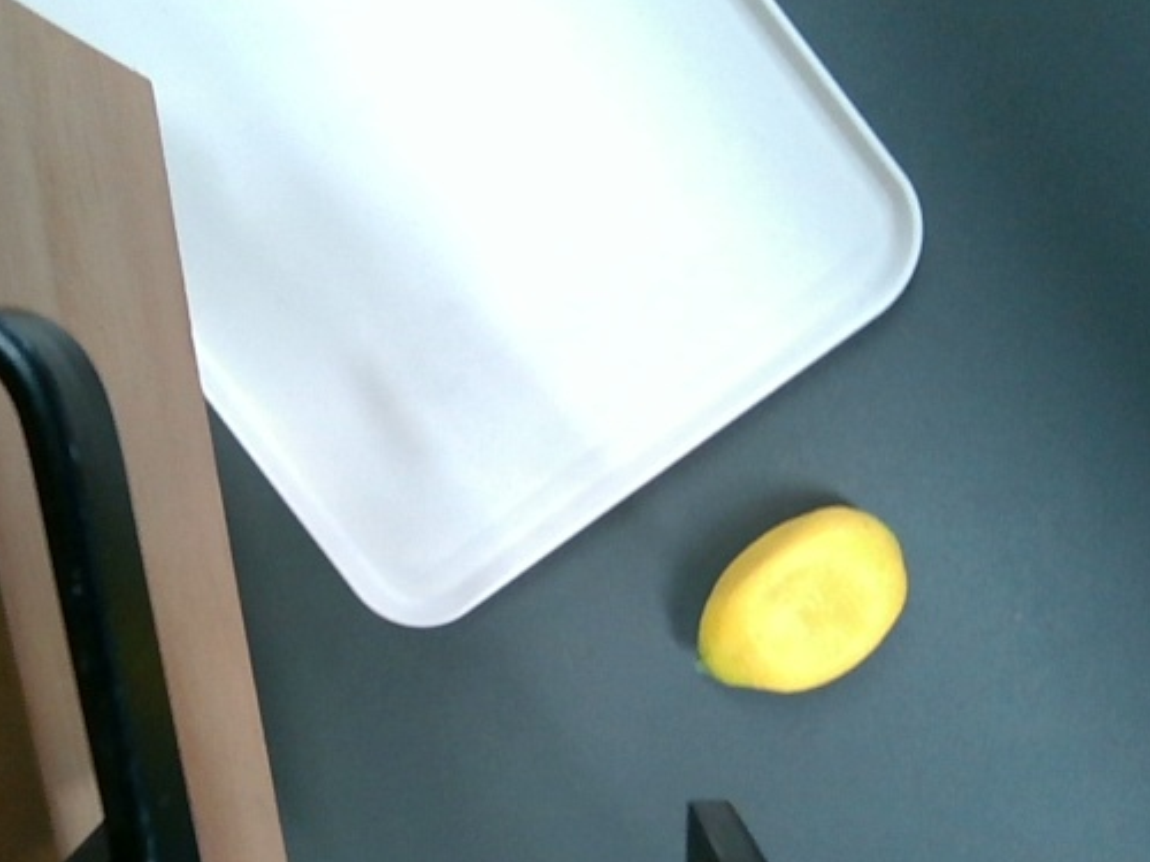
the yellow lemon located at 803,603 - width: 85 mm
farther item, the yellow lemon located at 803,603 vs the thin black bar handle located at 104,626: the yellow lemon
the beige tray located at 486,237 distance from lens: 359 mm
